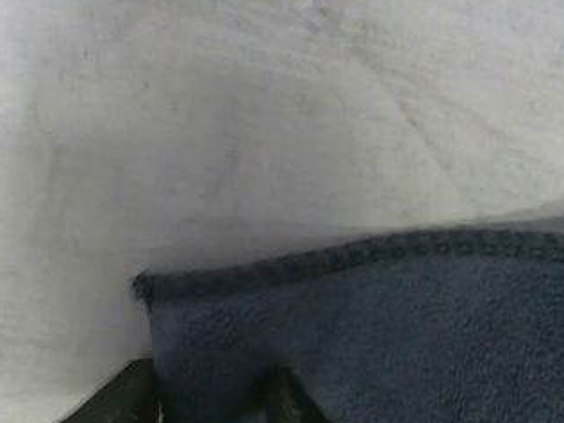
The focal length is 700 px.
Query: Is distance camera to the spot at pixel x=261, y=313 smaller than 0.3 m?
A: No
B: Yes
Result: B
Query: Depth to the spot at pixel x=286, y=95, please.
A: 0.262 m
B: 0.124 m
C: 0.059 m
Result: B
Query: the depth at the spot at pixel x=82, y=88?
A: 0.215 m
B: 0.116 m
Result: B
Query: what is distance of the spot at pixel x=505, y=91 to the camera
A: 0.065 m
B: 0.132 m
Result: B
